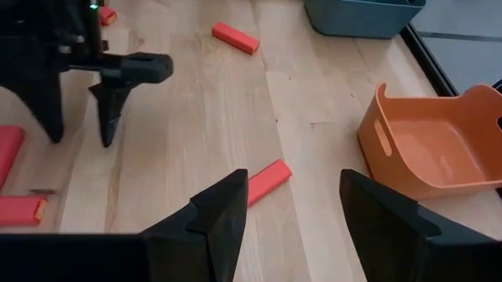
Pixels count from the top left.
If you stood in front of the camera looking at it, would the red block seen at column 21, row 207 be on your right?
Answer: yes
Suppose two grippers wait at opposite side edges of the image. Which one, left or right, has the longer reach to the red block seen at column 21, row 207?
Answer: right
